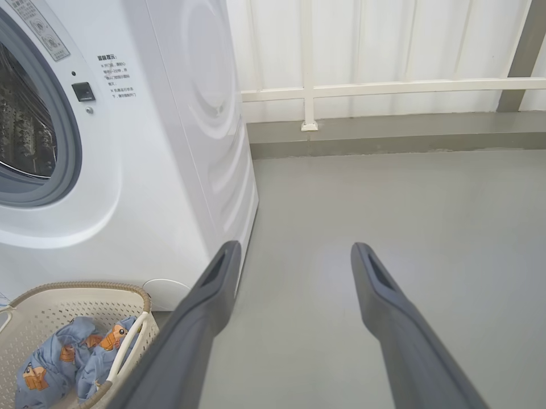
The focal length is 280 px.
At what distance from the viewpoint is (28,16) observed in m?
0.309

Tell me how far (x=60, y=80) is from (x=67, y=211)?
0.219 m

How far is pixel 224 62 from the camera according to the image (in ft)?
1.875

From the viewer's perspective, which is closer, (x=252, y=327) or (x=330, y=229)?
(x=252, y=327)

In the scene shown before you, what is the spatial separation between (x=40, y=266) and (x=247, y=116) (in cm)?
94.7

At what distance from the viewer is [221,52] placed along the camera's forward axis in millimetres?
557

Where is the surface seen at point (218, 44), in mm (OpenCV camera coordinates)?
(-103, -303, 538)

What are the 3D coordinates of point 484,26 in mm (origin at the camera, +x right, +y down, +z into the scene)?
(726, -613, 916)

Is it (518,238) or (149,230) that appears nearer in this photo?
(149,230)

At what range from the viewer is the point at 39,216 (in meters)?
0.490

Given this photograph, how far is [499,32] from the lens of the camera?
3.001 feet

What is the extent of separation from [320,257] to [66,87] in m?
0.576

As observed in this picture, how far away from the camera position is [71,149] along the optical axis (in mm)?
402

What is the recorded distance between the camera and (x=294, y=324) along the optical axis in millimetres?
561

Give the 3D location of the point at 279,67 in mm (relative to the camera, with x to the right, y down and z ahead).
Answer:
(27, -532, 1097)

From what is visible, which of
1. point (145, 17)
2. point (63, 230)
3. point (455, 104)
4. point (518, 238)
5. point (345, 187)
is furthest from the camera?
point (455, 104)

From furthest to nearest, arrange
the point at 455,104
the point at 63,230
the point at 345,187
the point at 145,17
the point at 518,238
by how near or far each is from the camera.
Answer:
the point at 455,104 > the point at 345,187 > the point at 518,238 > the point at 63,230 > the point at 145,17

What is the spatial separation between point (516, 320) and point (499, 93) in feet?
3.427

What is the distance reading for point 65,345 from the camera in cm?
47.8

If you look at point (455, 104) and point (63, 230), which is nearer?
point (63, 230)

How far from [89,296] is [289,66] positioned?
3.219ft

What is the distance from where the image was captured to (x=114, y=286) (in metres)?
0.530

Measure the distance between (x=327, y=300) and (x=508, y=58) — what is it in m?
1.078
